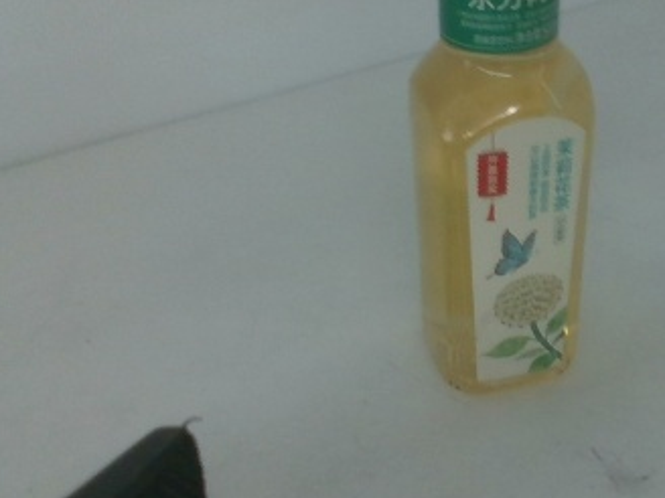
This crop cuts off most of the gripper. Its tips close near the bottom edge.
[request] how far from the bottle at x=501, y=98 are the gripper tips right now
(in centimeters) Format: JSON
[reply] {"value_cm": 19.4}
